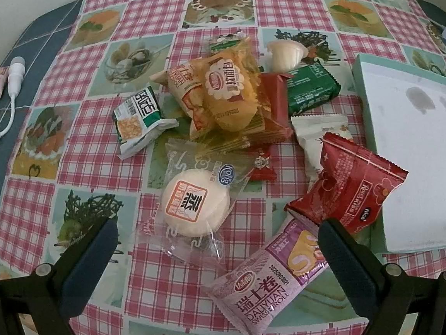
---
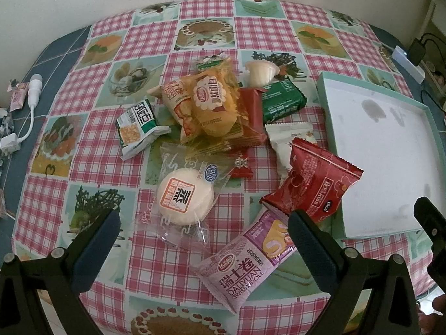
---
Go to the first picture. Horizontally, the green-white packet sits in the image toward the left.
